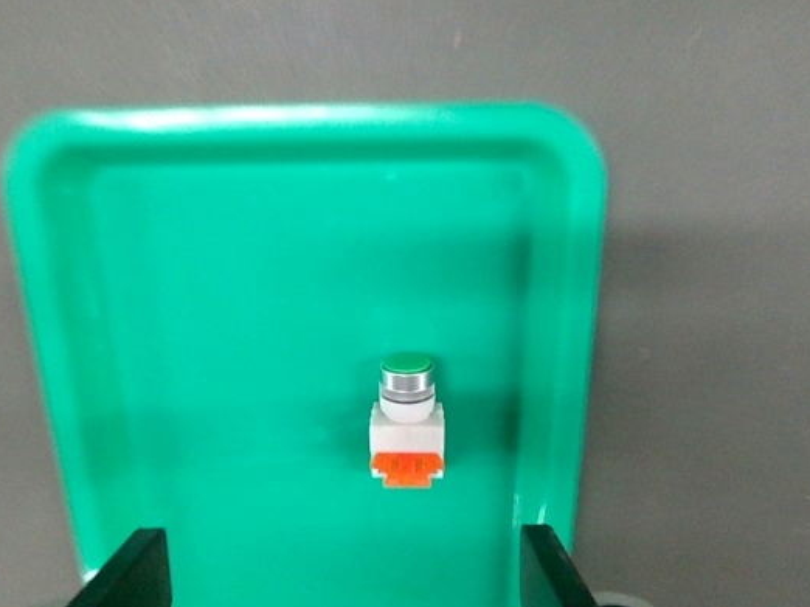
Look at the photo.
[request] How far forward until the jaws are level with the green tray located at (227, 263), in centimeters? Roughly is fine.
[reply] 14 cm
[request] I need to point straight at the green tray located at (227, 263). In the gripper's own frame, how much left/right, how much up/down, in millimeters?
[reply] left: 67 mm / up: 88 mm
